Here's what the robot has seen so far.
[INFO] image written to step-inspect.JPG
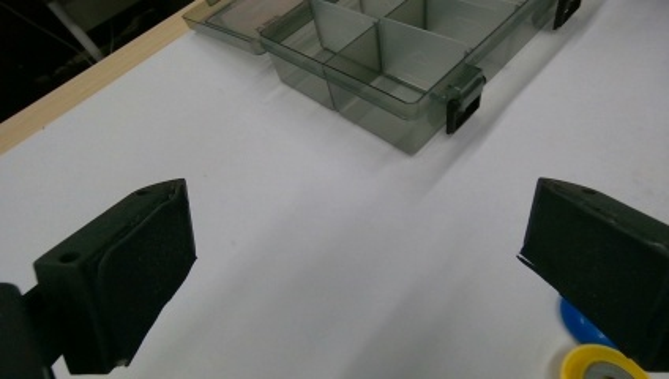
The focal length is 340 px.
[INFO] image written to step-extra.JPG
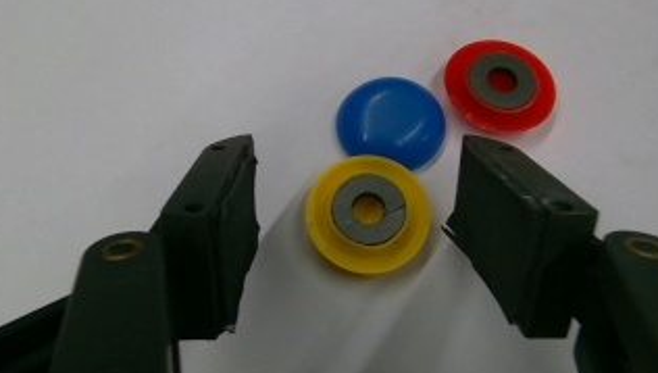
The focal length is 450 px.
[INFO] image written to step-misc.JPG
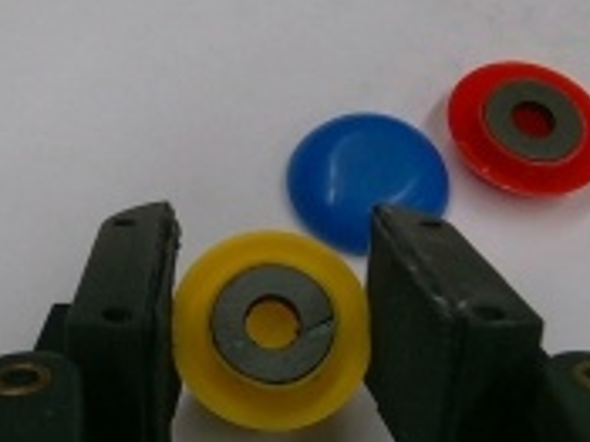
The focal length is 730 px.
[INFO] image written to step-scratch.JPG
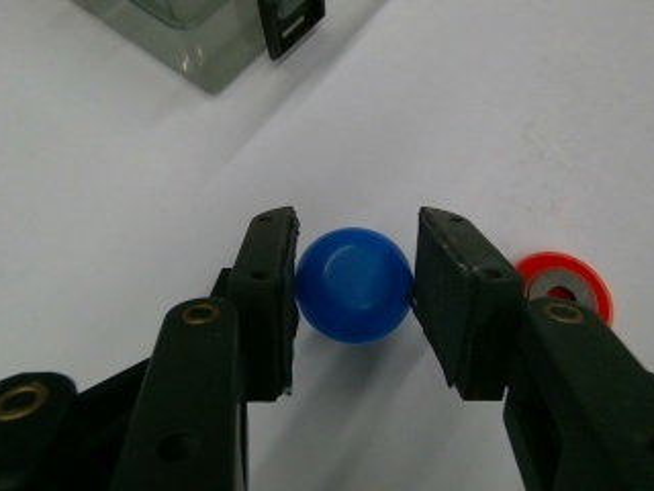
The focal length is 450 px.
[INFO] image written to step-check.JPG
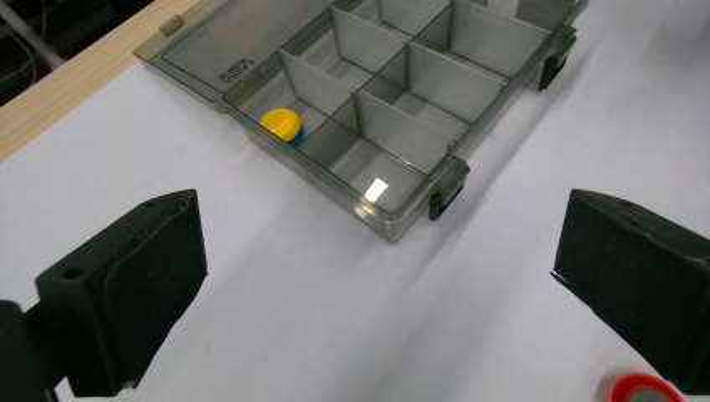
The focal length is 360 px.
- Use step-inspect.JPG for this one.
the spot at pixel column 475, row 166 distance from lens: 18.8 centimetres
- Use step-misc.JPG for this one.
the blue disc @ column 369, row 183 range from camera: 13.2 centimetres
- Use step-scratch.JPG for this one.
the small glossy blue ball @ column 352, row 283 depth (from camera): 9.7 centimetres
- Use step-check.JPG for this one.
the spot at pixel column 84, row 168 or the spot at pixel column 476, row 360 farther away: the spot at pixel column 84, row 168
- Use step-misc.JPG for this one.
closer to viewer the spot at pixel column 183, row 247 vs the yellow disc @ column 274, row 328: the yellow disc @ column 274, row 328
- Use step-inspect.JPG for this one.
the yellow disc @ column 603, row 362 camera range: 12.3 centimetres
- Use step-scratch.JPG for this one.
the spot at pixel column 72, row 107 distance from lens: 15.8 centimetres
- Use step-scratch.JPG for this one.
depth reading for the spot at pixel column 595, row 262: 13.1 centimetres
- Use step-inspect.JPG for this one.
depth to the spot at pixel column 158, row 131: 25.9 centimetres
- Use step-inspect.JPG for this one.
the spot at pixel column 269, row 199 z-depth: 20.3 centimetres
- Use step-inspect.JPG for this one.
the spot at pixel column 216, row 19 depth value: 33.0 centimetres
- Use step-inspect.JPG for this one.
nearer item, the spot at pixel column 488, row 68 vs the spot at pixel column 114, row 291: the spot at pixel column 114, row 291
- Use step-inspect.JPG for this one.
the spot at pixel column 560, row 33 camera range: 23.3 centimetres
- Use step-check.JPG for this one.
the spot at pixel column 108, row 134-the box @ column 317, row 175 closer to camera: the box @ column 317, row 175
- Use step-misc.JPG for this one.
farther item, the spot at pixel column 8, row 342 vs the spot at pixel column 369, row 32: the spot at pixel column 369, row 32
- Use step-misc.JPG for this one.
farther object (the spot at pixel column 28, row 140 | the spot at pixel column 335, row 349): the spot at pixel column 28, row 140
